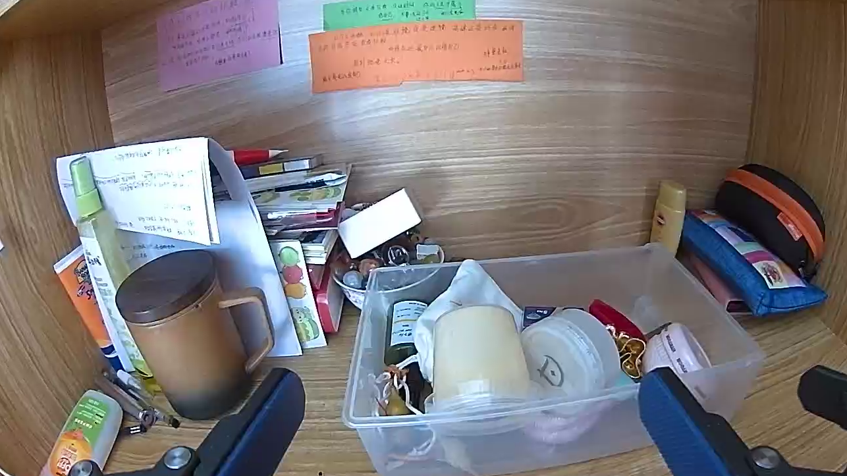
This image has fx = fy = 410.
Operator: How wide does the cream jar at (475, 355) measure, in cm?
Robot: 5.3 centimetres
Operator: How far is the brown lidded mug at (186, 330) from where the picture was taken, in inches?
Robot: 8.9 inches
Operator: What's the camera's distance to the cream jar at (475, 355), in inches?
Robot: 8.7 inches
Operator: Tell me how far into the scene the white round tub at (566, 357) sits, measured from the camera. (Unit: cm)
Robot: 22.8 centimetres
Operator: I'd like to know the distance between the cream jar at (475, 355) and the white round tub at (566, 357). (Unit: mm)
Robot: 54 millimetres
